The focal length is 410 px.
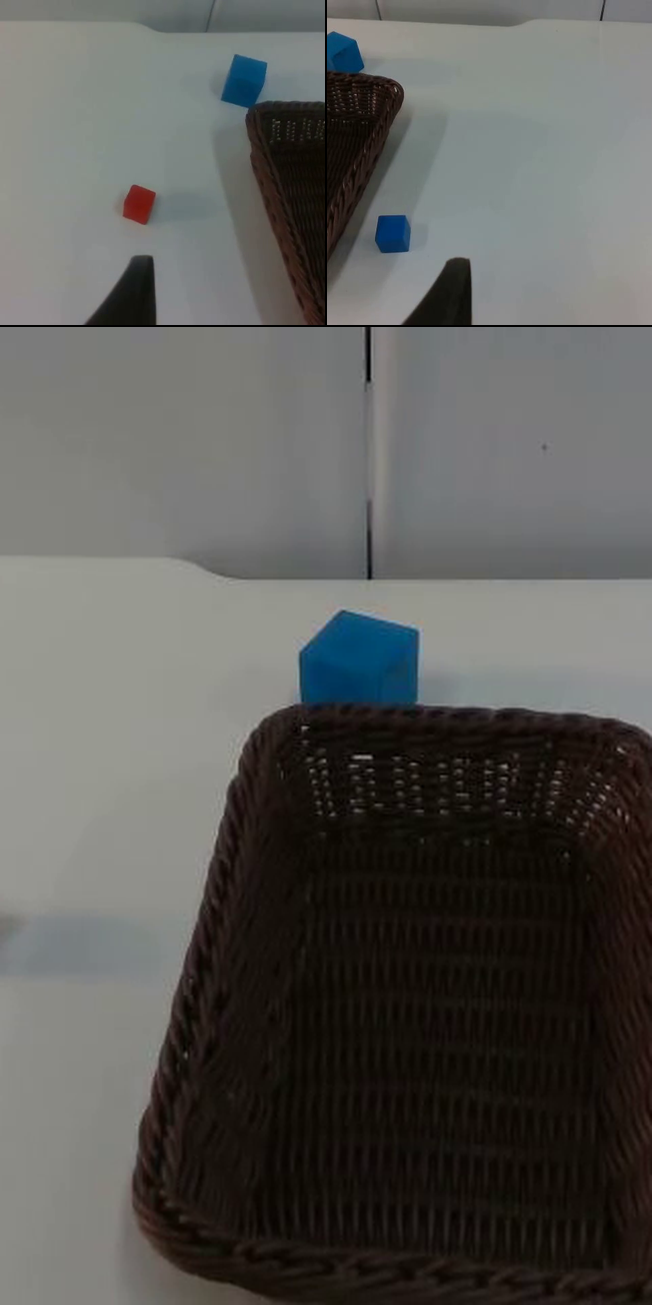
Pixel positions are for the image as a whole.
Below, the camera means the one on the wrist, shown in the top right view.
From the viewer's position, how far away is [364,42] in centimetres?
73.5

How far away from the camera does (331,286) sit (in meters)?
0.421

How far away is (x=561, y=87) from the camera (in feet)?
2.097

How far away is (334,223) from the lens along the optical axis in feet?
1.298

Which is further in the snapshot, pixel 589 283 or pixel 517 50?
pixel 517 50

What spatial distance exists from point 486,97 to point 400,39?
0.740 feet

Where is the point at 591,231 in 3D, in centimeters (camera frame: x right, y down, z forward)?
(11.3, 7.8, 45.9)

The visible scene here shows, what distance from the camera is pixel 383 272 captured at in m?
0.430

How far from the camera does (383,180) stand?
517 mm

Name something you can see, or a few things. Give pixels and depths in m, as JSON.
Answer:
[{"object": "smaller blue block", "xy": [392, 233], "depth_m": 0.422}]

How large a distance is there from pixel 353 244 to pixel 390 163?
0.400 feet

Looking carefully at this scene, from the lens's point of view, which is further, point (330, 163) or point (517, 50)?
point (517, 50)

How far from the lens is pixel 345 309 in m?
0.404

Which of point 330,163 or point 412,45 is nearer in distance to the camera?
point 330,163

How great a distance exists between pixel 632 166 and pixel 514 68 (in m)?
0.259

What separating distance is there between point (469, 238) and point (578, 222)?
125 mm

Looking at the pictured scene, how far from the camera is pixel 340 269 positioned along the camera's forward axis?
1.423ft

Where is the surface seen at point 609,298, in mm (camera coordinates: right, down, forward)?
(118, 134, 406)
